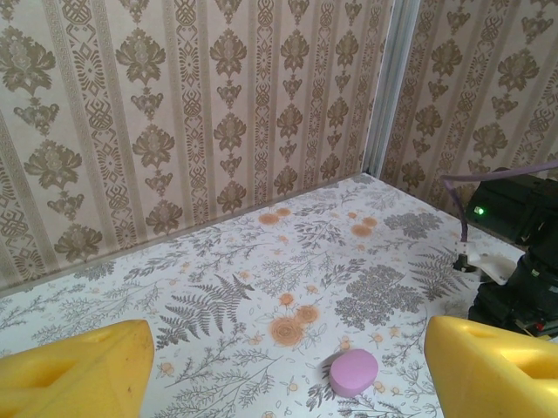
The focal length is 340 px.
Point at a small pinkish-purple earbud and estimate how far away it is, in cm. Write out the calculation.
Position in the image: (353, 373)
Edge pixels: (333, 389), (372, 355)
Span in the image = √((372 − 333)² + (389 − 355)²) = 52 px
Actual span ≈ 6.1 cm
Depth = focal length × actual span / span in the image = 340 × 6.1 / 52 = 39.9 cm
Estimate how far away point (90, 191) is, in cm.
52.0
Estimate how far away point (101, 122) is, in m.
0.487
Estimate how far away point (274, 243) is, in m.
0.610
